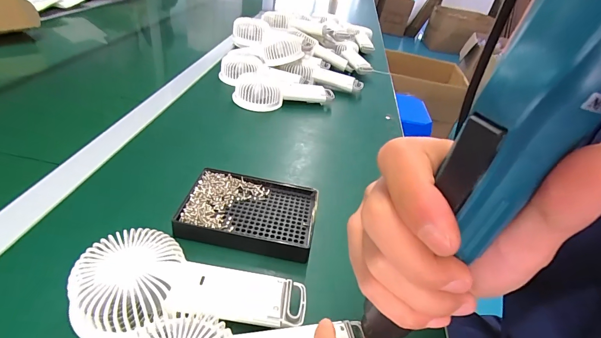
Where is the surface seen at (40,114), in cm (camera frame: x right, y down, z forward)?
(-55.2, -11.5, 66.2)

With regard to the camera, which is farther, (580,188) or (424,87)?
(424,87)

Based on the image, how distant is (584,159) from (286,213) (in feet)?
0.896

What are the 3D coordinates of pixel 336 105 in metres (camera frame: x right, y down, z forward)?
(0.071, -0.124, 0.615)

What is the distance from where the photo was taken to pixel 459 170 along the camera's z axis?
112mm

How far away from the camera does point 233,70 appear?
1.928ft

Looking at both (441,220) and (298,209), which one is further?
(298,209)

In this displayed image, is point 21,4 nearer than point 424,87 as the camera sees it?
Yes

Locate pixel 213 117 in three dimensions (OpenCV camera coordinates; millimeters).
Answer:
(-140, -84, 504)

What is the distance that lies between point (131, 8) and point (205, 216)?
92.1 centimetres

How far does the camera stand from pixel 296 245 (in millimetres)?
313

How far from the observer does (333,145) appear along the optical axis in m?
0.490

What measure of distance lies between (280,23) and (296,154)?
439 millimetres

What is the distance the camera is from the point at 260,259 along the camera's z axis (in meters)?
0.311

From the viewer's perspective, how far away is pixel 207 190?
34.3 centimetres

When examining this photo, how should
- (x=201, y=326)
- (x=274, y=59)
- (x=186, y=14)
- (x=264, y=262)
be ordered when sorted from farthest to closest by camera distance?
(x=186, y=14)
(x=274, y=59)
(x=264, y=262)
(x=201, y=326)

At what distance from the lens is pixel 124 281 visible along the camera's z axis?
236mm

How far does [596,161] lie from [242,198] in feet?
0.987

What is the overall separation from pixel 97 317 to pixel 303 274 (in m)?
0.169

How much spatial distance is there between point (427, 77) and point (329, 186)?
1.703 metres

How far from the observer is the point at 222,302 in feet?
0.800

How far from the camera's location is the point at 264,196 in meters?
0.357

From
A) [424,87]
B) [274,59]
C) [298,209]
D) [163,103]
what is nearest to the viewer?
[298,209]
